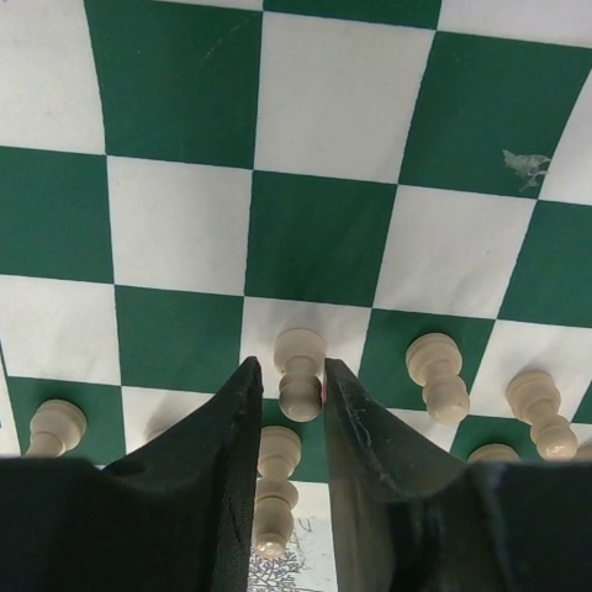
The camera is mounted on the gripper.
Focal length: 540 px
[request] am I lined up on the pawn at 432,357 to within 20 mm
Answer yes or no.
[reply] no
